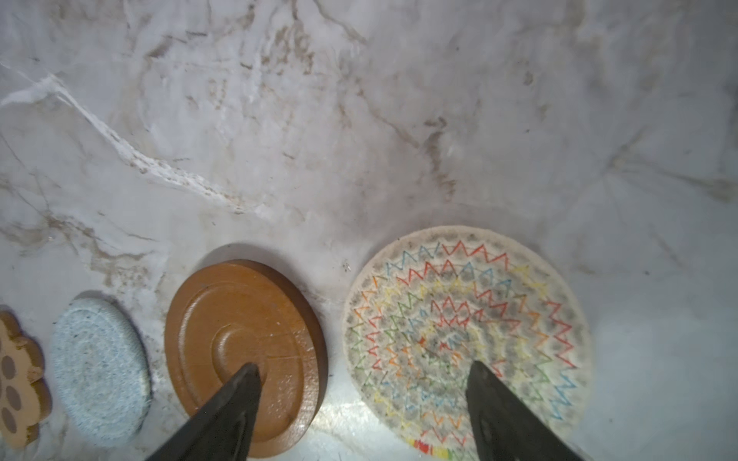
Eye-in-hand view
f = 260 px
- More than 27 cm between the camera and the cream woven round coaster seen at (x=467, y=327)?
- No.
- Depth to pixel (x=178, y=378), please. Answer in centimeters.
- 16.4 cm.
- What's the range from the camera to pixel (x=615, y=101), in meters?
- 0.100 m.
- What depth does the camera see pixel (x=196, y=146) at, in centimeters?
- 16.0 cm.
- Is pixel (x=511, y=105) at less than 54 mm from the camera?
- No.
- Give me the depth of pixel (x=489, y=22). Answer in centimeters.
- 11.0 cm.
